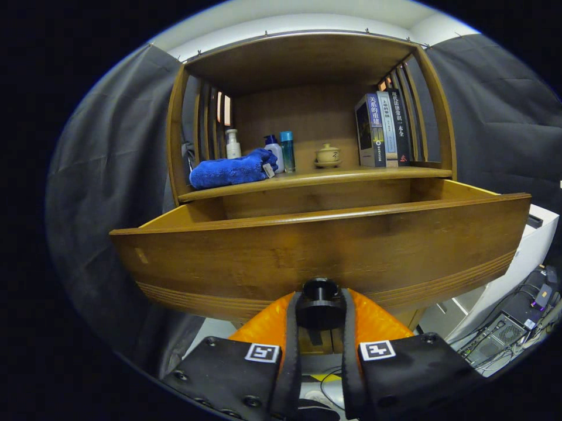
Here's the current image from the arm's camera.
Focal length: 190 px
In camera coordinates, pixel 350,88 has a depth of 56 centimetres.
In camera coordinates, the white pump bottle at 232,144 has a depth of 59 centimetres.
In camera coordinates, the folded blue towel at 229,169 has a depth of 38 centimetres.
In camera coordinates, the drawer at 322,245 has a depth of 14 centimetres.
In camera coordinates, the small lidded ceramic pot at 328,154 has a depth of 57 centimetres.
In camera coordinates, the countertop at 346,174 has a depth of 31 centimetres.
